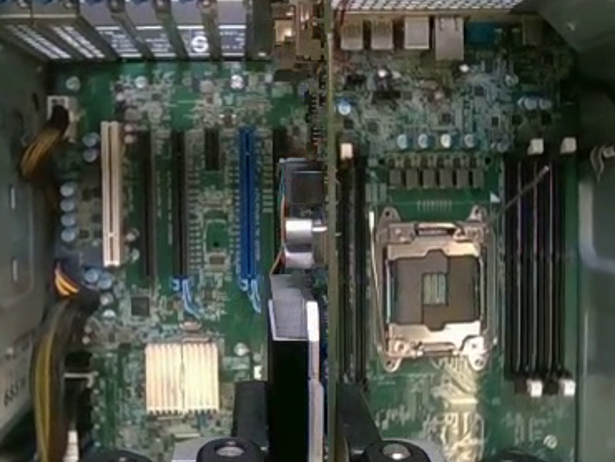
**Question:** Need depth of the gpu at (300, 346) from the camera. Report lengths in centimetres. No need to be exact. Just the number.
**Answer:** 14

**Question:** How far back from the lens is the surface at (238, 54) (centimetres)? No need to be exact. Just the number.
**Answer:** 38

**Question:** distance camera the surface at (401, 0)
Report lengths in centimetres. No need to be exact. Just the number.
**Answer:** 35

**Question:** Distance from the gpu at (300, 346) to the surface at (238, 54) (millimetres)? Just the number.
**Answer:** 277

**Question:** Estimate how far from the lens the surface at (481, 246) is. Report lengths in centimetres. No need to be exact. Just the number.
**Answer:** 42

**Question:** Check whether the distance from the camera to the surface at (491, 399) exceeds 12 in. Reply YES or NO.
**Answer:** YES

